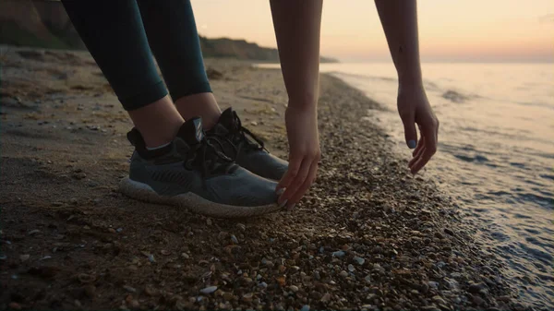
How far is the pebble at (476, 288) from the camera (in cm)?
52.1
